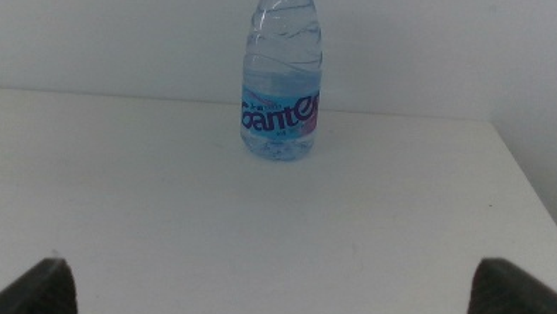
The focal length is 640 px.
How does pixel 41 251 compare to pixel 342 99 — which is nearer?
pixel 41 251

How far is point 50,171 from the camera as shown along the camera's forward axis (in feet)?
1.635

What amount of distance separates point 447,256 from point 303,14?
0.208 metres

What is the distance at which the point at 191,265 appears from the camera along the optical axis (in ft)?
1.355

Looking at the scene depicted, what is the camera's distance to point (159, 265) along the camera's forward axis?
0.410 metres

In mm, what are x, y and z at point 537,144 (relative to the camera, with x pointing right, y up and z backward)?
(265, 13, -676)

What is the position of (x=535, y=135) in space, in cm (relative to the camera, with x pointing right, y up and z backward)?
(26.0, 2.3, -67.1)

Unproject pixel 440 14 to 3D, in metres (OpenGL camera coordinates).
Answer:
(0.152, 0.134, -0.611)

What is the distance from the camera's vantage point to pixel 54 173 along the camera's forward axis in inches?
19.56

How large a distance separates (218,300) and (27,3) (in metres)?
0.385

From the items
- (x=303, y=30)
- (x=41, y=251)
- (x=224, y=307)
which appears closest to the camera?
(x=224, y=307)

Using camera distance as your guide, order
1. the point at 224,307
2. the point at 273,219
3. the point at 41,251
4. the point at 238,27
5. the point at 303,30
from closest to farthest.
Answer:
the point at 224,307
the point at 41,251
the point at 273,219
the point at 303,30
the point at 238,27

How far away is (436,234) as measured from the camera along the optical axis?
47.3cm

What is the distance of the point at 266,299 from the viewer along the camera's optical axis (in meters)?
0.392

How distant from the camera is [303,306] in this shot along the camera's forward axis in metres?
0.390

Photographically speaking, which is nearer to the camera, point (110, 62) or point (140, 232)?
point (140, 232)

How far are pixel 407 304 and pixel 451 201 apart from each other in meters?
0.139

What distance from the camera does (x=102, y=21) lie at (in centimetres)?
61.7

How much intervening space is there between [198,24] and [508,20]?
29.3 centimetres

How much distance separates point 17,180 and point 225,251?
179 millimetres

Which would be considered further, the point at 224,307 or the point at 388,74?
the point at 388,74

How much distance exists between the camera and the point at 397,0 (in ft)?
1.985

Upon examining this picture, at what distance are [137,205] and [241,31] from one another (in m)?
0.231
